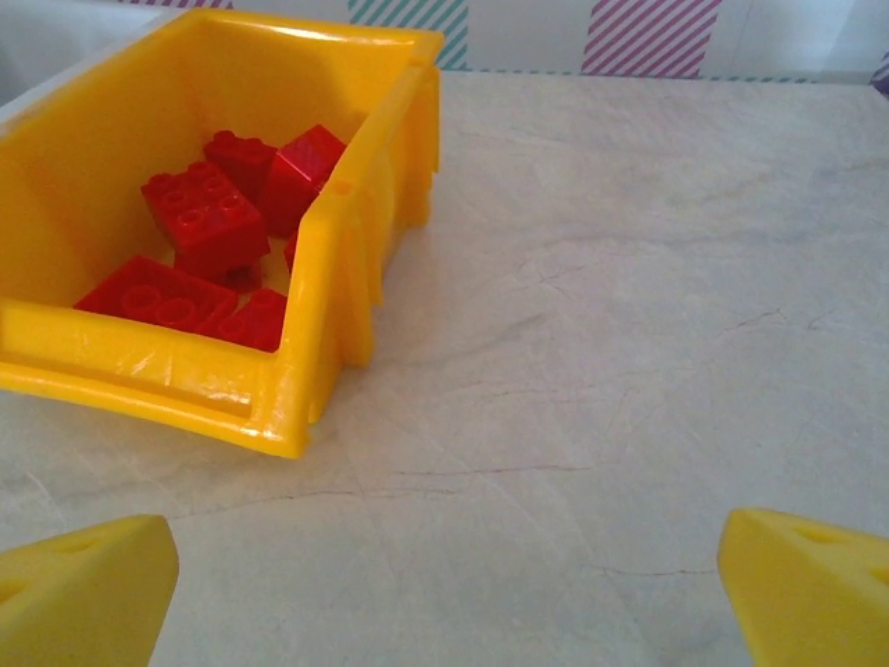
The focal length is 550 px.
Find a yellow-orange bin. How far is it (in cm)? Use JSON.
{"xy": [252, 75], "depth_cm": 25.4}
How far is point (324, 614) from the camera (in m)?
0.150
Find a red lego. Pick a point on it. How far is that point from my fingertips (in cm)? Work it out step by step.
Where the fingertips would meet: at (446, 541), depth ≈ 9.3 cm
Red lego: at (149, 292), depth ≈ 20.1 cm
Ahead = object depth − fingertip depth = 20.1 − 9.3 = 10.8 cm
Right of the fingertips ≈ -10.8 cm
Down from the fingertips ≈ -5.1 cm
Distance = √(ahead² + right² + down²) = √(10.8² + (-10.8)² + (-5.1)²) = 16.1 cm
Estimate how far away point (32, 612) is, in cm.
6.3
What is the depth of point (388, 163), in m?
0.187
